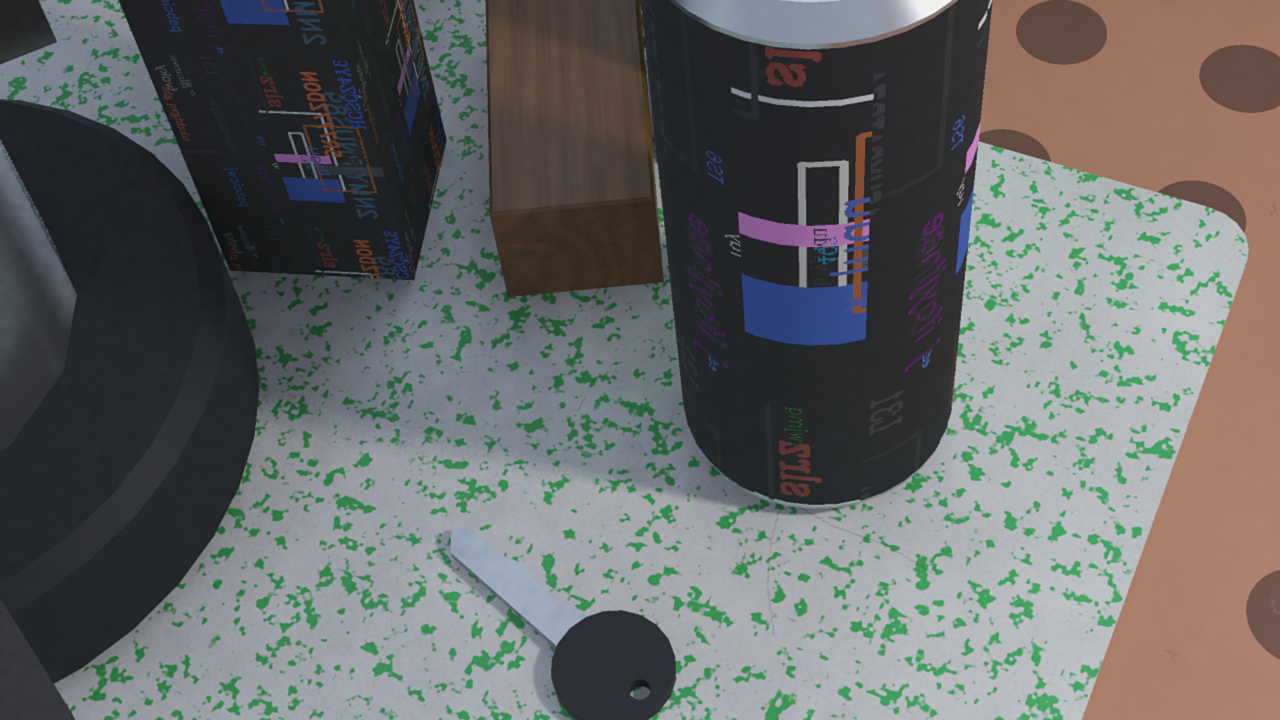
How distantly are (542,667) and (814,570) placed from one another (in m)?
0.054

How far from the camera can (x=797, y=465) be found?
358 millimetres

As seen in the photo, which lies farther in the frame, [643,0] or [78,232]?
[78,232]

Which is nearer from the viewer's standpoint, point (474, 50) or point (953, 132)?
point (953, 132)

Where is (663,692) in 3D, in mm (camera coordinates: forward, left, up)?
(352, -4, -60)

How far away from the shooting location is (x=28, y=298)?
0.348 metres

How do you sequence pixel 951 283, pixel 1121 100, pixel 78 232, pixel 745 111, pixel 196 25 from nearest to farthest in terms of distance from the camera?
pixel 745 111
pixel 951 283
pixel 196 25
pixel 78 232
pixel 1121 100

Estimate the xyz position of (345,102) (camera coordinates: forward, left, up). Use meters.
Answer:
(0.368, 0.056, 0.049)

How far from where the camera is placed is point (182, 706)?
0.361 metres

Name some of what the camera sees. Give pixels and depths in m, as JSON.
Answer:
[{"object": "block", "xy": [570, 146], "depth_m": 0.394}]

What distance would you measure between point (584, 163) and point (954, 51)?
0.126 m

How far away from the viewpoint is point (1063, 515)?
369mm

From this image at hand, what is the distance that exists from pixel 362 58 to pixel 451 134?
0.073 m

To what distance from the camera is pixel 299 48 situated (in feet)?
1.170

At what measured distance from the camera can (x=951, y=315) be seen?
0.341 m

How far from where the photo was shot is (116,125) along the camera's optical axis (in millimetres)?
446

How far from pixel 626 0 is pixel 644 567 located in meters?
0.126

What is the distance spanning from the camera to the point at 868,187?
0.293m
